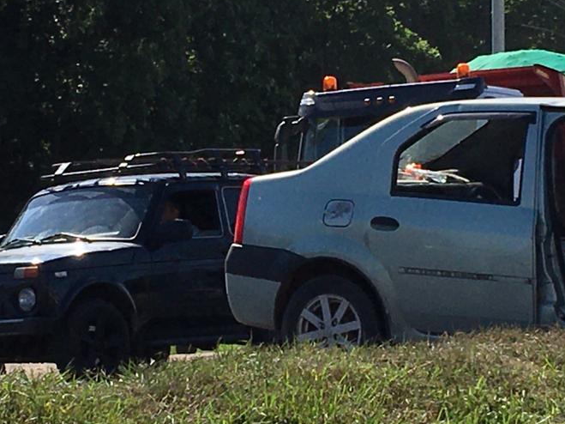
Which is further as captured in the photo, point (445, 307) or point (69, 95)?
point (69, 95)

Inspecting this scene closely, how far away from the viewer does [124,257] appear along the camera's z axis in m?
12.1

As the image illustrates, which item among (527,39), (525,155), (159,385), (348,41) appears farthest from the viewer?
(527,39)

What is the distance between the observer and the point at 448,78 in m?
16.3

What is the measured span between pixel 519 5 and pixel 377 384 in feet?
145

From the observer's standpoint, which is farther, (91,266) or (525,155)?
(91,266)

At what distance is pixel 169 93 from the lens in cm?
2548

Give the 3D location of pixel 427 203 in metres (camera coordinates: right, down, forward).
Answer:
(0.94, -0.05, 9.81)

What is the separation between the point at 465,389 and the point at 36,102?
18.3 metres

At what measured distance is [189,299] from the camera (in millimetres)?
12510

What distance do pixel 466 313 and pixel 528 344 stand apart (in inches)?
55.0

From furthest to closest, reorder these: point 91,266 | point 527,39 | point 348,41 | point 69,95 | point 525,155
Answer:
point 527,39 → point 348,41 → point 69,95 → point 91,266 → point 525,155

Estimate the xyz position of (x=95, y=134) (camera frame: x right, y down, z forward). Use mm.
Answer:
(-3101, -1288, 25124)

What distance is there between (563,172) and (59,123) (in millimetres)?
16016

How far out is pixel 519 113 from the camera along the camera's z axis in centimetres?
987

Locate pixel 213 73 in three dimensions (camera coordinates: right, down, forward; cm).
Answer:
(-127, -254, 2775)

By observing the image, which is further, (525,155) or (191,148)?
(191,148)

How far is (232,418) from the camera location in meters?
7.12

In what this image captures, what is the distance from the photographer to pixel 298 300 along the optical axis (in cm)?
996

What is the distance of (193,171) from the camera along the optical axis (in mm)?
13438

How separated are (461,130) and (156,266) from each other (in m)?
3.31

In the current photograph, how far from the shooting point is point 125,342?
11.9 meters

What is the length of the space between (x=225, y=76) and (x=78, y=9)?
4.36m
